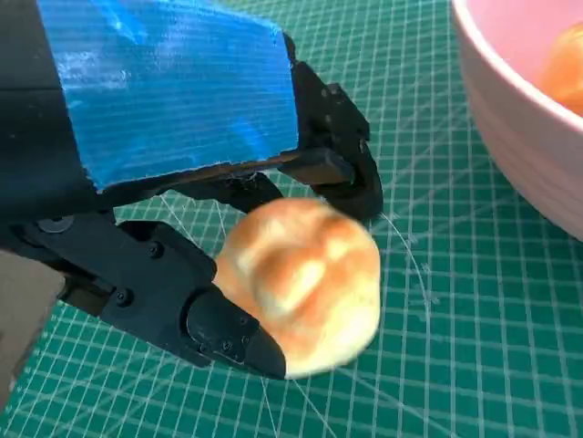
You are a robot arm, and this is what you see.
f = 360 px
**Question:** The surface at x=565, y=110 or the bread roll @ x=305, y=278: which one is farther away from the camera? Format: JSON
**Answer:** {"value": "bread roll @ x=305, y=278"}

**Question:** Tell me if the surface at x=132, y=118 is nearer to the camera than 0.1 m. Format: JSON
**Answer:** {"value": true}

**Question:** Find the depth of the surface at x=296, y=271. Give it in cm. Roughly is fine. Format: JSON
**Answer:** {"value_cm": 13}

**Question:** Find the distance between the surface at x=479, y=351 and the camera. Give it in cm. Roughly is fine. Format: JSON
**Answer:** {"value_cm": 14}

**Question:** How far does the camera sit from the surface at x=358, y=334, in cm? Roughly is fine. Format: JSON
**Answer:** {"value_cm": 13}

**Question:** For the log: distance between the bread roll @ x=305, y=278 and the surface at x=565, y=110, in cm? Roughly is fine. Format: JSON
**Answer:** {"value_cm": 9}

